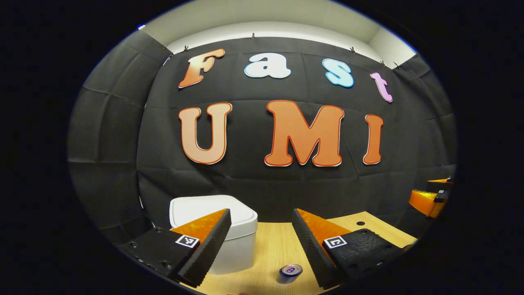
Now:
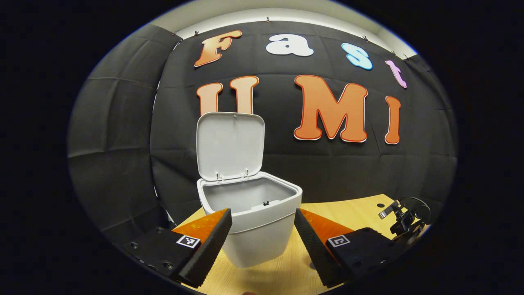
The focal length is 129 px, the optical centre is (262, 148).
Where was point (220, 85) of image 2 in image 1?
[198, 110]
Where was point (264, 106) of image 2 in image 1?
[238, 132]
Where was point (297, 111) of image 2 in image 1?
[268, 137]
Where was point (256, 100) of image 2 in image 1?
[229, 128]
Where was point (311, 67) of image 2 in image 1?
[286, 90]
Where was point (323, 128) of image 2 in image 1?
[294, 154]
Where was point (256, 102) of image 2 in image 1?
[229, 129]
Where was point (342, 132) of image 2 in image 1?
[314, 158]
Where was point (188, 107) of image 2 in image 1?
[171, 129]
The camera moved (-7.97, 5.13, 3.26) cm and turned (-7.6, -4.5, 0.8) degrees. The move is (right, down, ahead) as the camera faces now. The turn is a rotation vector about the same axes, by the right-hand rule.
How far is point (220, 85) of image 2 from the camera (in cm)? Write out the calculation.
Same point in image 1: (198, 110)
Lens distortion: too large to triangulate
Depth by eye ≈ 54.7 cm
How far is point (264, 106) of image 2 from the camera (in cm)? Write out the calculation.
Same point in image 1: (238, 132)
Lens distortion: too large to triangulate
Depth by eye ≈ 52.7 cm
